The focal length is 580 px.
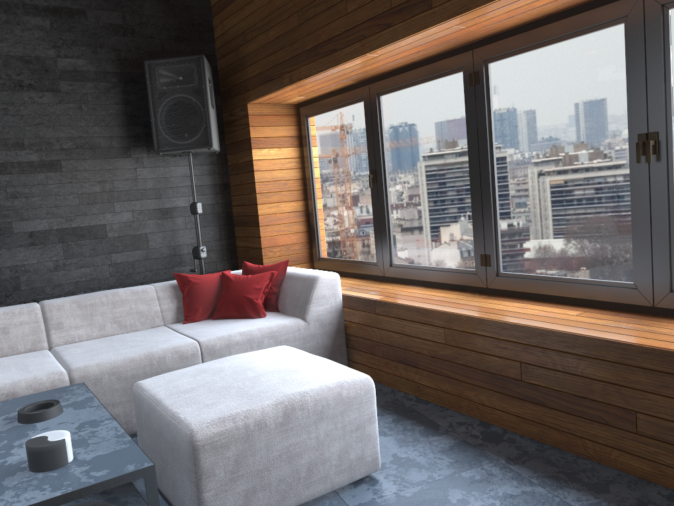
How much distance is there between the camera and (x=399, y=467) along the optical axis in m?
2.51

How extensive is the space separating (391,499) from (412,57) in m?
2.46

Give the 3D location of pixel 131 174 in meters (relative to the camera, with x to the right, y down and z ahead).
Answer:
(-1.63, -0.61, 4.64)

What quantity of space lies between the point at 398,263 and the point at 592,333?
1779 millimetres

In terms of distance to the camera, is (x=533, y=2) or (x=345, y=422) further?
(x=533, y=2)

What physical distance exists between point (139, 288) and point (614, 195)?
9.40ft

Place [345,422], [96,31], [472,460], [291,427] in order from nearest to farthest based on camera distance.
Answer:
[291,427], [345,422], [472,460], [96,31]

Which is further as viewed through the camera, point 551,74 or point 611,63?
point 551,74

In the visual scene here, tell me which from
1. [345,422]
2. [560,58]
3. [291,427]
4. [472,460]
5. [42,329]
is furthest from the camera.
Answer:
[42,329]

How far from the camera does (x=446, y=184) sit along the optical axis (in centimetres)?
357

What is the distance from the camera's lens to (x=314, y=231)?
16.0 feet

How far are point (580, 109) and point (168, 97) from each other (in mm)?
2915

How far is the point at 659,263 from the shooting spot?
8.32 feet

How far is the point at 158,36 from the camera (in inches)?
186

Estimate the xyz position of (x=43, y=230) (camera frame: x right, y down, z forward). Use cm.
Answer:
(-216, -16, 430)

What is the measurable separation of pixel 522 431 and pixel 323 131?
9.18 ft

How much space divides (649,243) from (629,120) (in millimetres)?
550

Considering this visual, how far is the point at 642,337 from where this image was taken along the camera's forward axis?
89.7 inches

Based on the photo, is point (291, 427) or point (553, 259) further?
point (553, 259)

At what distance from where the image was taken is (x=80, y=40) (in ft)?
14.4

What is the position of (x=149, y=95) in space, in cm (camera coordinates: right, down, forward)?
(-140, -116, 435)

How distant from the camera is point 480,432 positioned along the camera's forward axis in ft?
9.14

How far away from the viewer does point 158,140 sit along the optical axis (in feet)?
14.4
